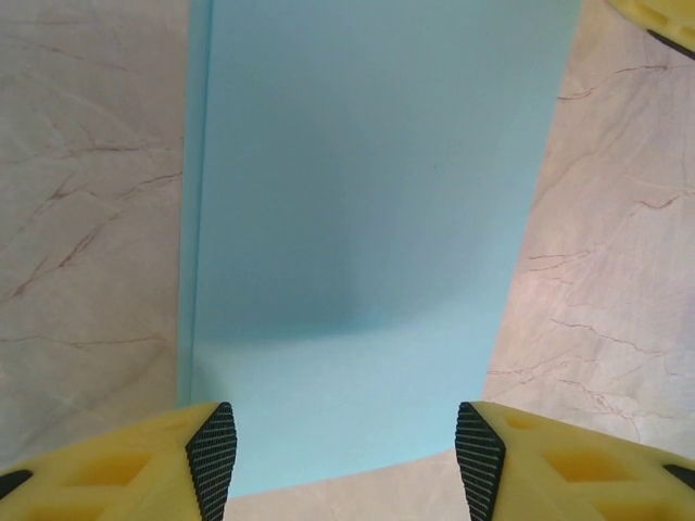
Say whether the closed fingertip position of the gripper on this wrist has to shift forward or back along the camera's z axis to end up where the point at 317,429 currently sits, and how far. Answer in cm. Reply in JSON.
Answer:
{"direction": "forward", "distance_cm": 2.5}

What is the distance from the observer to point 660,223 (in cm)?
16.7

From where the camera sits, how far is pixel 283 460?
4.57 inches

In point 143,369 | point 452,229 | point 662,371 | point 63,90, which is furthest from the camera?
point 662,371

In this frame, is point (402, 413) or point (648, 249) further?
point (648, 249)

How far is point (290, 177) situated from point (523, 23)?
0.071 metres

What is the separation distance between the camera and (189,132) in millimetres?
79

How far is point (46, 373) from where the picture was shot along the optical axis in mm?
81

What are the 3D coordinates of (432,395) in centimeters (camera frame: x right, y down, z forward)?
(2.9, 4.3, 13.6)

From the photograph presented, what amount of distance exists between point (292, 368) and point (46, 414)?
0.052m

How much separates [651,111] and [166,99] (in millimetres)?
150

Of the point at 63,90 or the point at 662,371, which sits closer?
the point at 63,90

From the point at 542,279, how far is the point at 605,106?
0.186ft

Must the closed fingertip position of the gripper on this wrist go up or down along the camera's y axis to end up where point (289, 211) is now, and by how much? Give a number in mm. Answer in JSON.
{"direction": "up", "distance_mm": 46}

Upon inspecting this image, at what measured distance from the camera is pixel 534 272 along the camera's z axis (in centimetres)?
14.0

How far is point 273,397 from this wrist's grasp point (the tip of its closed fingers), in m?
0.023

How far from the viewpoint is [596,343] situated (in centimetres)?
17.4

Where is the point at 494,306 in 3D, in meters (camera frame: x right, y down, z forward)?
(0.049, 0.014, 0.136)

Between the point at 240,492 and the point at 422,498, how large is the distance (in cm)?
7.4

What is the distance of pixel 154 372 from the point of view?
0.298 feet

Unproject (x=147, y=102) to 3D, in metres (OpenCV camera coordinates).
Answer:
(-0.034, -0.028, 0.074)

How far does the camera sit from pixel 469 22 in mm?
98

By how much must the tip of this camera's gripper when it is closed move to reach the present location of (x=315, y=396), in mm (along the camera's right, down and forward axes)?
(-8, 1, 21)

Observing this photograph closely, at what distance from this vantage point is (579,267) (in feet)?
0.494

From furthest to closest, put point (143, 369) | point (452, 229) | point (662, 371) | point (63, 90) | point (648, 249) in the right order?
point (662, 371) > point (648, 249) > point (452, 229) > point (143, 369) > point (63, 90)

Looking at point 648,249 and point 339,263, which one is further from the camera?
point 648,249

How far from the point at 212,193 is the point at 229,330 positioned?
0.031 m
